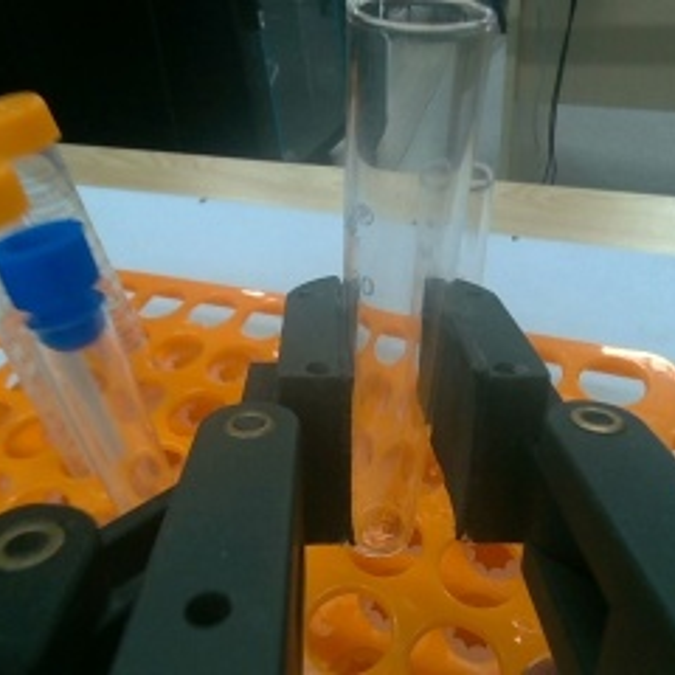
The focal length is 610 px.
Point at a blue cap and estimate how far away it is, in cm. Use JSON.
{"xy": [43, 260], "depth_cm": 10.0}
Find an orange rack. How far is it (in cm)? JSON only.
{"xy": [423, 611], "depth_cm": 13.0}
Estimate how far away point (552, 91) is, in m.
1.36
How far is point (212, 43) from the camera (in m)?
1.36
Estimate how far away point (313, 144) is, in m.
1.80
